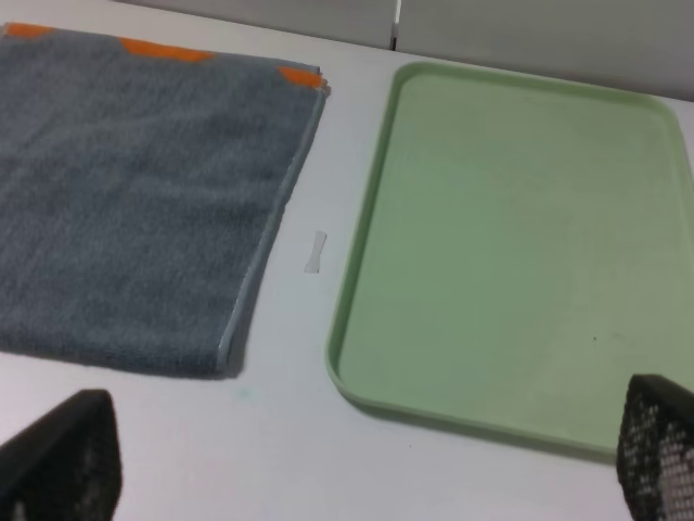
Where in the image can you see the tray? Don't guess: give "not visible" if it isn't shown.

510,250

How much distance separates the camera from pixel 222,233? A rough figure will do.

Approximately 47cm.

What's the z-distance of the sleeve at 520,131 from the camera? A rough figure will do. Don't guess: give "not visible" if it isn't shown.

not visible

